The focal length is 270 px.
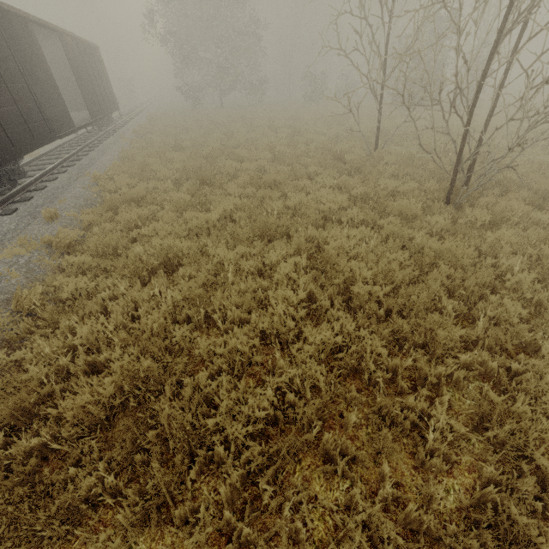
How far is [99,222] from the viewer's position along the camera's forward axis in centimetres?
730

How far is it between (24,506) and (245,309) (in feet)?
10.1

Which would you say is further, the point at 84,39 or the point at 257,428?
the point at 84,39

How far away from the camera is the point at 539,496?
240 cm

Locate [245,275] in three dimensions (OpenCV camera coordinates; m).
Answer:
(-0.55, 0.02, 5.27)

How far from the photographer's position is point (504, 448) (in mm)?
2732

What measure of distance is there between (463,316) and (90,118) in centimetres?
1837

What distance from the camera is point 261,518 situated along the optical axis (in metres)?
2.51

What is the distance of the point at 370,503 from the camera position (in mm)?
2256

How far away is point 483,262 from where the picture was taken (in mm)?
5008

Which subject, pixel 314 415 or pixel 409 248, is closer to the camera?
pixel 314 415

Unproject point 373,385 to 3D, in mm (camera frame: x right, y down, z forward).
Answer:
(1248, 1400, 3459)

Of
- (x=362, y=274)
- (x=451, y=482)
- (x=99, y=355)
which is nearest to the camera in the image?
(x=451, y=482)

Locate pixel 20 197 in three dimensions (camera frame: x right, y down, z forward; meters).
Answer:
(-7.62, -2.30, 8.22)

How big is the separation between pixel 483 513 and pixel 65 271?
717 centimetres

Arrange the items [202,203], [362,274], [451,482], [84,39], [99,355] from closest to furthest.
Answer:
1. [451,482]
2. [99,355]
3. [362,274]
4. [202,203]
5. [84,39]

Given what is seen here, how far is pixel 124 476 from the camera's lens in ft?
9.35

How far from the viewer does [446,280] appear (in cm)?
435

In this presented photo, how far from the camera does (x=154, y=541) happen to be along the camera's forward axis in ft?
7.97

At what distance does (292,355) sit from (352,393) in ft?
2.86

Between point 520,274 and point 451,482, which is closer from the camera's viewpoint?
point 451,482
